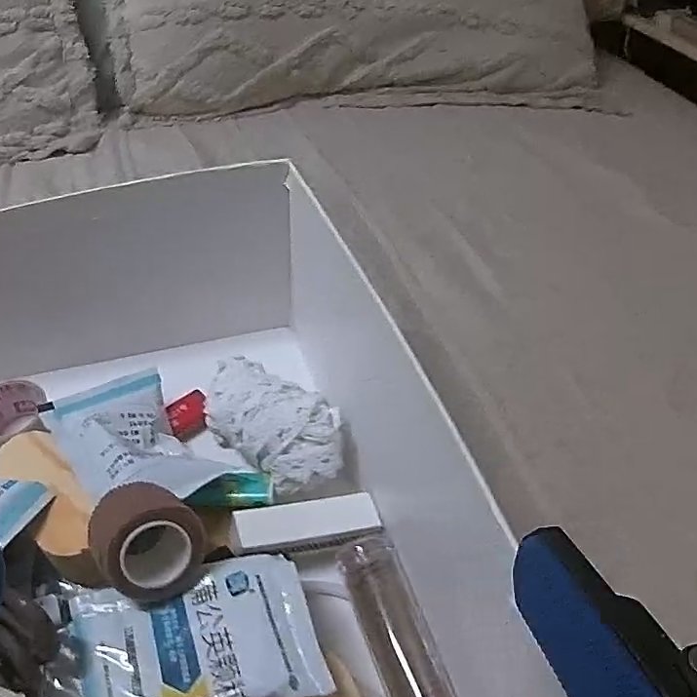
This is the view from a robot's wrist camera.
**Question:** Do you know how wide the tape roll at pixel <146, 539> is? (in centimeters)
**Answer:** Approx. 4.8 centimeters

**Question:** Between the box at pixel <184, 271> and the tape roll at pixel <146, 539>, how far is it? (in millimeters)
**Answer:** Approx. 163 millimeters

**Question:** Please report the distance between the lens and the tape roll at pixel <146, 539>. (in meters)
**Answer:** Approx. 0.219 meters

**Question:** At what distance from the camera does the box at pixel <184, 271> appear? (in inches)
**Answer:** Approx. 13.1 inches

